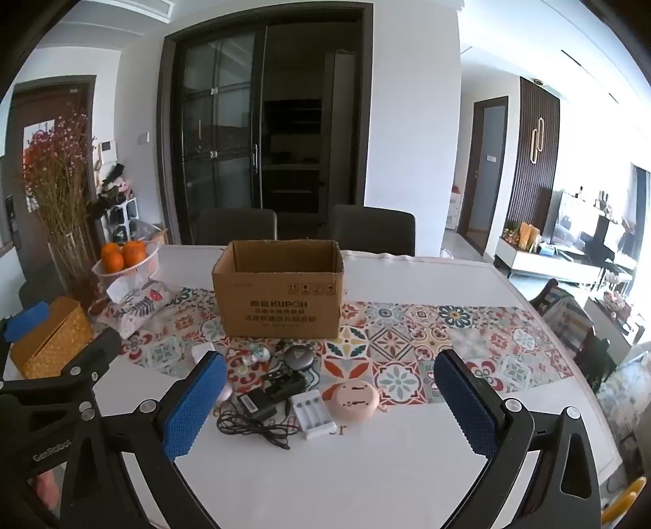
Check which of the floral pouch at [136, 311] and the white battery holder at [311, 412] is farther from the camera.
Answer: floral pouch
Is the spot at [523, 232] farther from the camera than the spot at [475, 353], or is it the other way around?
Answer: spot at [523, 232]
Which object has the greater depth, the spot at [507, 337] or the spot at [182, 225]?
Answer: spot at [182, 225]
